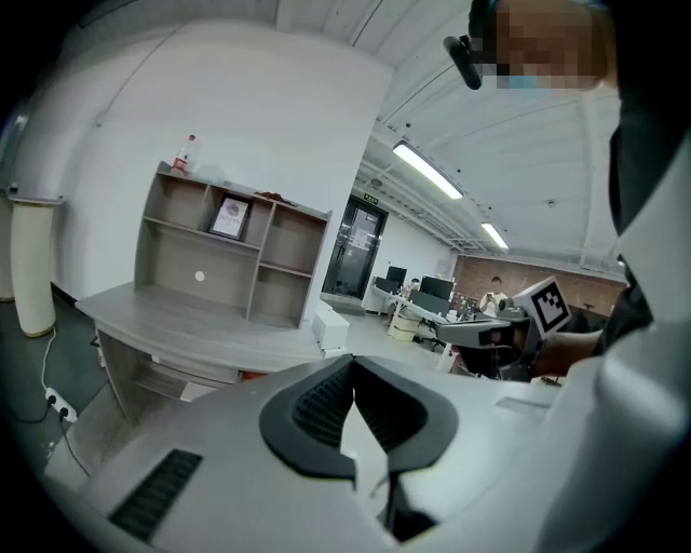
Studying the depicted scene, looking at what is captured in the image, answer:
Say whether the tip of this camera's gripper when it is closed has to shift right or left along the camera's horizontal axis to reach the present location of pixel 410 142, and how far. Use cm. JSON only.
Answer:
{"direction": "right", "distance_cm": 83.9}

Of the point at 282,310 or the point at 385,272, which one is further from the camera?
the point at 385,272

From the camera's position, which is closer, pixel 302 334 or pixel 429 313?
pixel 302 334

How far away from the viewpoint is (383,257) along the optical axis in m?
3.93

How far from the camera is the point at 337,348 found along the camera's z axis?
1521 mm

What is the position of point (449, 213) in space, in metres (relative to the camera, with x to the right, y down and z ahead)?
(2.267, -1.400, 3.155)

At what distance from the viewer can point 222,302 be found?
0.73 m

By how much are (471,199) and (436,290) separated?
181.3cm

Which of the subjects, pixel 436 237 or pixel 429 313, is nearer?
pixel 429 313

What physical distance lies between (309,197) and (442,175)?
174.6 cm

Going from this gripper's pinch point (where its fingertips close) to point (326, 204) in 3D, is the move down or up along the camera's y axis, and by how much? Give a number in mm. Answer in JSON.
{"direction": "up", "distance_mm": 446}

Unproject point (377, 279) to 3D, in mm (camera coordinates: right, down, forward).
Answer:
(693, 72, 3767)

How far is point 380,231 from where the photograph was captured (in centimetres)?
382.0

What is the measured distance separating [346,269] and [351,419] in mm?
3045

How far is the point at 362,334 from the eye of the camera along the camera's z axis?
2.64 metres

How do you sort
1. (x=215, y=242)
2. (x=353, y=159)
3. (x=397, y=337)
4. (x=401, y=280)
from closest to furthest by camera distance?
(x=215, y=242), (x=353, y=159), (x=397, y=337), (x=401, y=280)

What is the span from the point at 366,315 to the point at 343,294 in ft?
2.44

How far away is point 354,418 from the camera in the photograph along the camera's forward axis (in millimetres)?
925

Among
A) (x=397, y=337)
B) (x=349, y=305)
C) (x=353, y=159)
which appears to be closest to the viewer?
(x=353, y=159)

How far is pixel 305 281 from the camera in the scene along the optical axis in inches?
34.66

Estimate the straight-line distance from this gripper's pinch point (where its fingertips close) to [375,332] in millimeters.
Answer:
3005

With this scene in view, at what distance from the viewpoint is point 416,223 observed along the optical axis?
12.567ft

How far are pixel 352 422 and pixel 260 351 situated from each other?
898 millimetres

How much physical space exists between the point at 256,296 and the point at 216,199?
529 mm

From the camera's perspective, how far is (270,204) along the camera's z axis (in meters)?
0.69

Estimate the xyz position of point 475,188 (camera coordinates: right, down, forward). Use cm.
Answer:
(206.1, -141.6, 204.4)

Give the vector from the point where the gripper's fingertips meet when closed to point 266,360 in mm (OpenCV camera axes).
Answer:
(-279, 227, 365)
